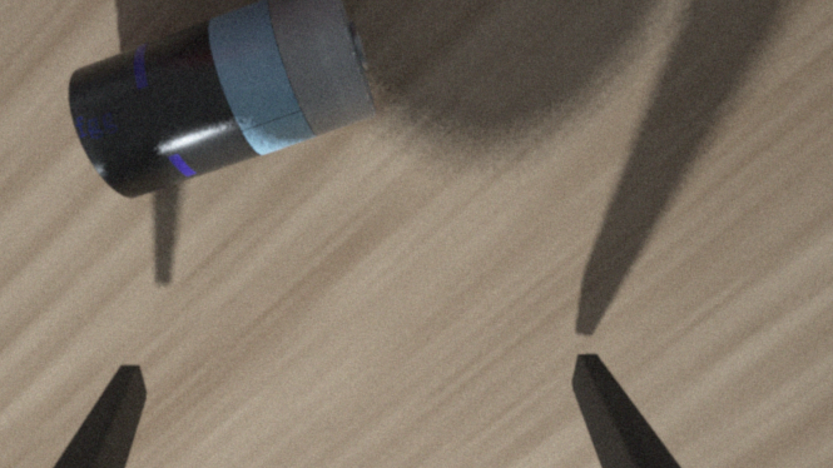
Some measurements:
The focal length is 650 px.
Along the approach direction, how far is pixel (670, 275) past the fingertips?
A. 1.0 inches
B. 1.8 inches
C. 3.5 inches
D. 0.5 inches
D

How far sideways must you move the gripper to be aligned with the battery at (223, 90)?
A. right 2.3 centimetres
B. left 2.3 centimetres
B

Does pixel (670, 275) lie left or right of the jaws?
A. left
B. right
B

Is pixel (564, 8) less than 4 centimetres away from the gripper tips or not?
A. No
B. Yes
A

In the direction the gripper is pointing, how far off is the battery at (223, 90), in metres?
0.009 metres

